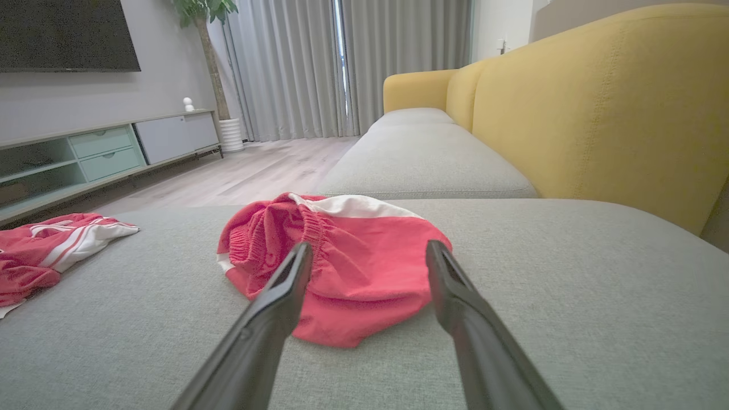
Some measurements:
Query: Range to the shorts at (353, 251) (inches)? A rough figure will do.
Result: 10 in
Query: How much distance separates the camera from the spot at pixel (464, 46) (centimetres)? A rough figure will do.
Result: 315 cm
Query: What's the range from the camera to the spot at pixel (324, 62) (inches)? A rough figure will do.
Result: 135 in
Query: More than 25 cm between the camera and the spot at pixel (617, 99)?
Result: yes
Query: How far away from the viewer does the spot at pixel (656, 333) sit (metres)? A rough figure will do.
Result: 0.21 m
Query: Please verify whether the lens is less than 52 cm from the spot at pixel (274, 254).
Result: yes
